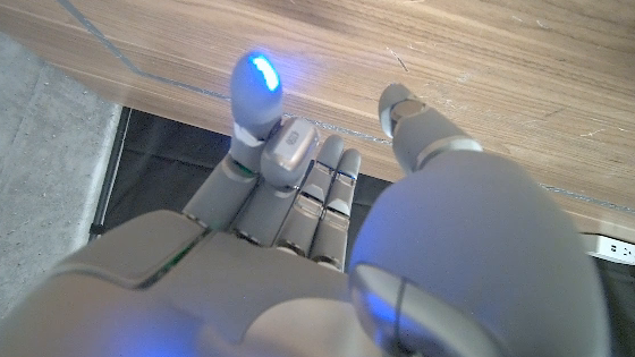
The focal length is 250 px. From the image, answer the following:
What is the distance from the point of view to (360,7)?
0.643 feet

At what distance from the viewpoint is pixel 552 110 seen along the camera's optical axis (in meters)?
0.259

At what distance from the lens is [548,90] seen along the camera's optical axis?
23.4cm

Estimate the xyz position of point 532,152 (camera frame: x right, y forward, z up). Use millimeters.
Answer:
(283, 349, 31)

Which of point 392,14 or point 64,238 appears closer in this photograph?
point 392,14

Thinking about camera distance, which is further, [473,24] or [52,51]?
[52,51]

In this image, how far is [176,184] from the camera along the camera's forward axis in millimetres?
675

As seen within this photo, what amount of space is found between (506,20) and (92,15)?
41.2 centimetres

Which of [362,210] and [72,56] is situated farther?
[362,210]

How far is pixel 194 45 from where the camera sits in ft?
0.979

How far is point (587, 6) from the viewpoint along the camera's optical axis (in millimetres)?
161

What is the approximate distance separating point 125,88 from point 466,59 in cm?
59.9

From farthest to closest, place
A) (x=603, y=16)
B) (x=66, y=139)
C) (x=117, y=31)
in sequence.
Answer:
(x=66, y=139), (x=117, y=31), (x=603, y=16)

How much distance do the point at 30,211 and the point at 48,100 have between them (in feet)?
0.724

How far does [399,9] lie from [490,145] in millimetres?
254

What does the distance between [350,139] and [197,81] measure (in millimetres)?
270

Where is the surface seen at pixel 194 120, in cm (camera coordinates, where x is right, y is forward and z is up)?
(-29.7, 59.5, 12.8)

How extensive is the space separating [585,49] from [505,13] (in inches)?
2.63

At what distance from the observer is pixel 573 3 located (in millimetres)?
161

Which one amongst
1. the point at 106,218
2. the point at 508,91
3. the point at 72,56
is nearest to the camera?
the point at 508,91

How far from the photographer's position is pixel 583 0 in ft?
0.521

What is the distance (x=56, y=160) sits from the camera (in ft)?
1.746

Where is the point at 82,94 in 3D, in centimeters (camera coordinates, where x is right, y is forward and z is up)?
(-54.6, 56.1, 17.9)
